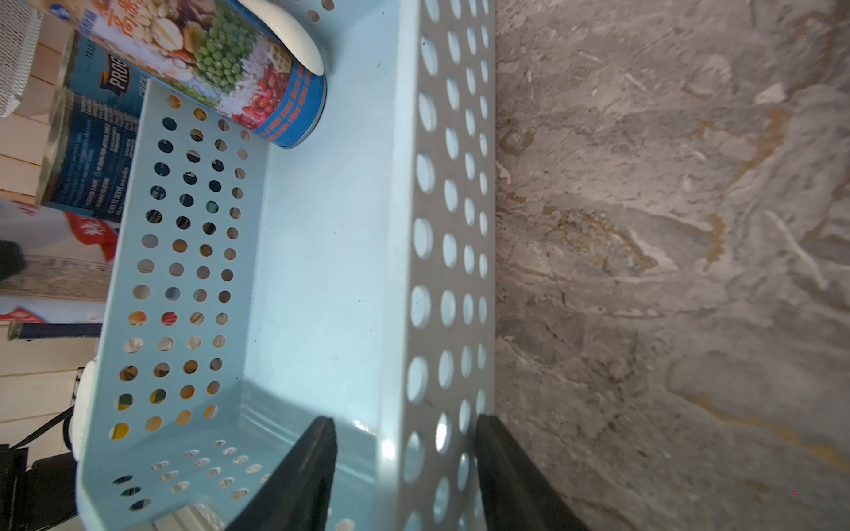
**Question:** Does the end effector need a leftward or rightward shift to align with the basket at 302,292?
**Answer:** left

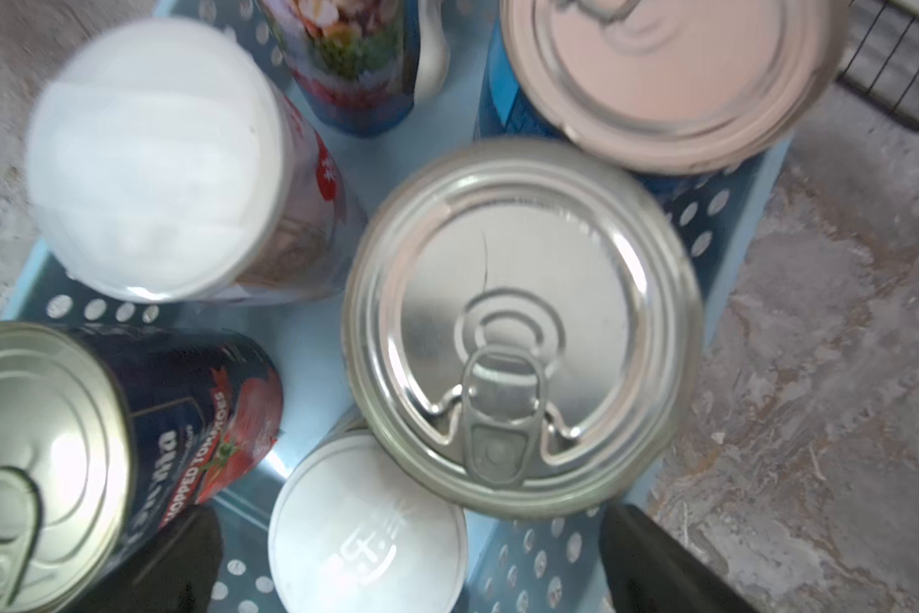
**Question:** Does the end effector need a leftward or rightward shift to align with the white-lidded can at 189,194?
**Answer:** left

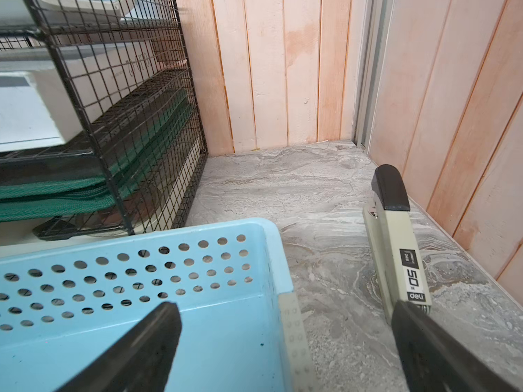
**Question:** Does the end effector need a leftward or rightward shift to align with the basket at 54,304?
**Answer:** left

